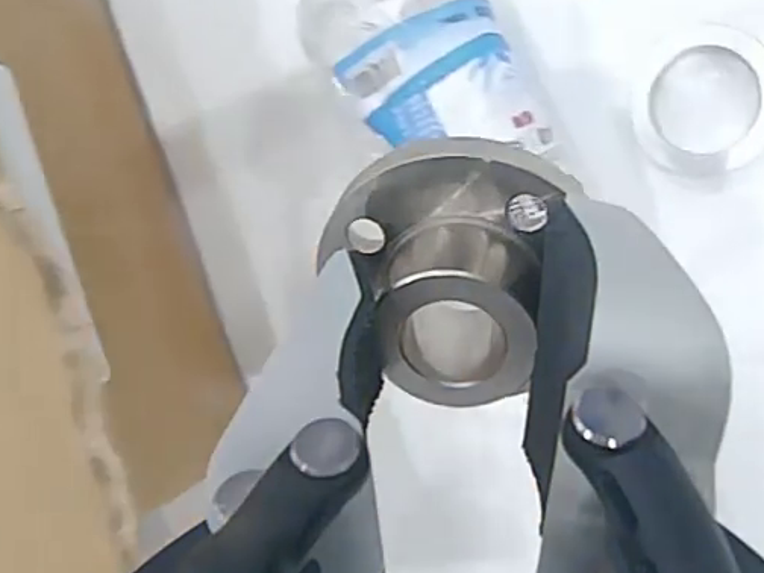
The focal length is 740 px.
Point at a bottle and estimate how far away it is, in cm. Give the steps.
Pixel: (407, 31)
Opposite edges: (355, 104), (499, 29)
Size in pixels = √((499 - 355)² + (104 - 29)²) = 162 px
Actual size ≈ 5.3 cm
Depth = focal length · actual size / size in pixels = 740 · 5.3 / 162 = 24.2 cm
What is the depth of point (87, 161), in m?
0.305
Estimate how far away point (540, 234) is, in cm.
12.1
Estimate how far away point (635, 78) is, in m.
0.253
